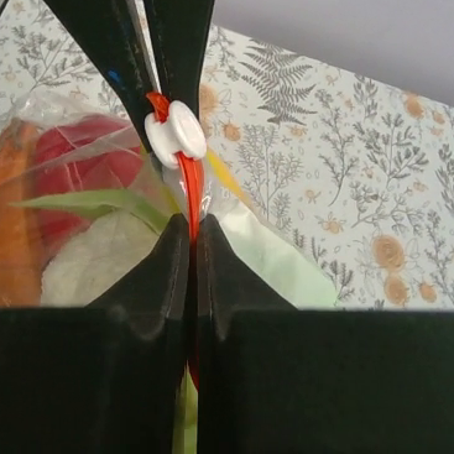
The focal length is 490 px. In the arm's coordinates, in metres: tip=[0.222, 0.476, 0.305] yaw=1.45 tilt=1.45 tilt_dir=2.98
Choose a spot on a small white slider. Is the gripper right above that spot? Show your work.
Small white slider: pixel (181, 132)
Spot straight below the gripper: (195, 225)
Gap right in the image ≈ -0.014 m
Gap up in the image ≈ 0.009 m
Image right, in the arm's axes = (cos(yaw), sin(yaw)) = (cos(1.45), sin(1.45)) = (0.121, 0.993)
Image up, in the arm's axes = (-sin(yaw), cos(yaw)) = (-0.993, 0.121)
Move = gap right × image right + gap up × image up = -0.014 × (0.121, 0.993) + 0.009 × (-0.993, 0.121) = (-0.011, -0.013) m
Target = tip + move = (0.222, 0.476) + (-0.011, -0.013) = (0.211, 0.463) m
Length of the move = √((-0.011)² + (-0.013)²) = 0.017 m
Lined up (within 0.02 m)? 0.017 < 0.02, so yes
